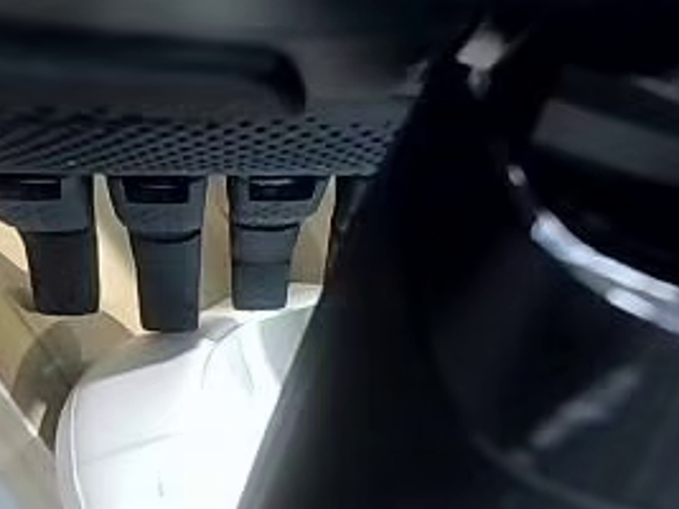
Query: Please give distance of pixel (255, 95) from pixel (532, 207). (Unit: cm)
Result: 2.6
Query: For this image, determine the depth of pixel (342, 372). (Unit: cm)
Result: 6.1
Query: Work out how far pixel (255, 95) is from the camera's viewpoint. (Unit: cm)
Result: 6.6
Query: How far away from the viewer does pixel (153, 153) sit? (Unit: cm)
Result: 8.8
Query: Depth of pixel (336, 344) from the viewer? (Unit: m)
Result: 0.061
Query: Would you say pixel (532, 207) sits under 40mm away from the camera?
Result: No
